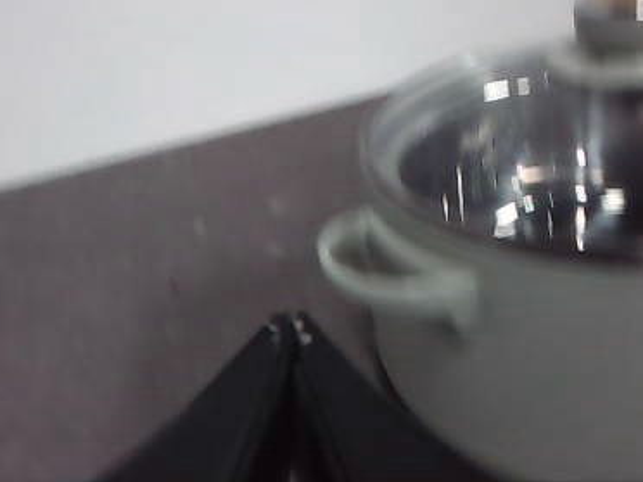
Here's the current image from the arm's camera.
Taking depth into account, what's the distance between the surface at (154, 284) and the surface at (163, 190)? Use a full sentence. distance from the surface at (154, 284) to the surface at (163, 190) is roughly 6.2 inches
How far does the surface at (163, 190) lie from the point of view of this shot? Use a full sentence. The surface at (163, 190) has a depth from the camera of 27.6 inches.
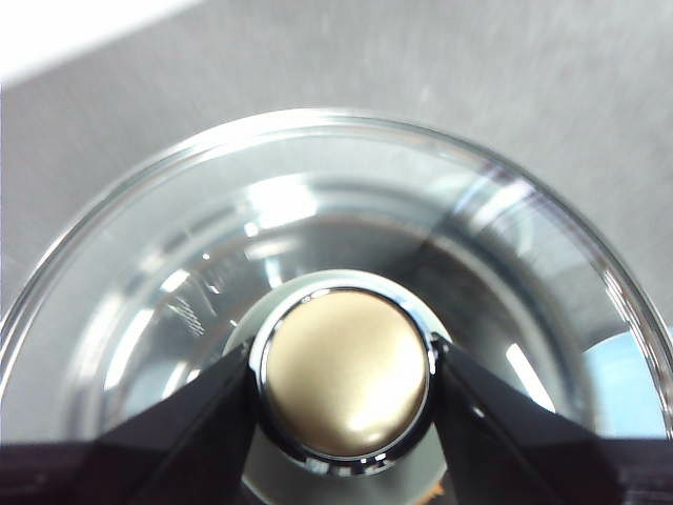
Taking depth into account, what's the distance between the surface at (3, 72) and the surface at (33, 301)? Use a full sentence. distance from the surface at (3, 72) to the surface at (33, 301) is roughly 19.2 inches
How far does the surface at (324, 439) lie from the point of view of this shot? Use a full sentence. The surface at (324, 439) has a depth from the camera of 3.8 inches.
